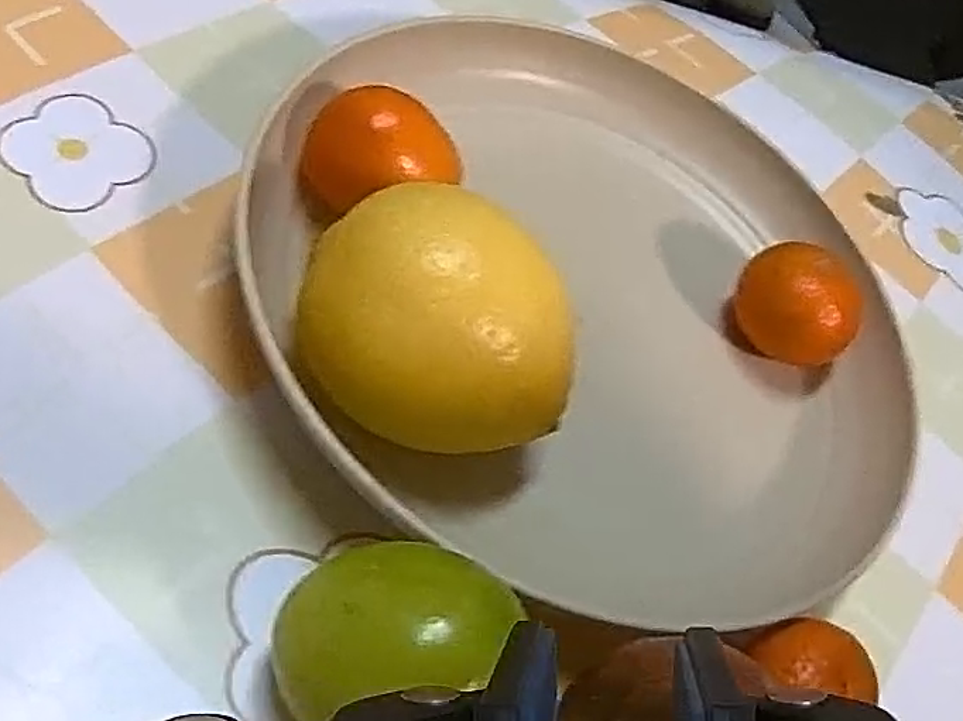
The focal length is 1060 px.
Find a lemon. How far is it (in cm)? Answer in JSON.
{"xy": [437, 322], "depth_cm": 20.6}
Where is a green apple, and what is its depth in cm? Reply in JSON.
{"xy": [383, 615], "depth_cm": 17.7}
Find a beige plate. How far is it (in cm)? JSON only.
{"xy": [719, 488], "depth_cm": 27.9}
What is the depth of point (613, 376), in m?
0.283
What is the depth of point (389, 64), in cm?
28.1
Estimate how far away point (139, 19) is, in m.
0.278
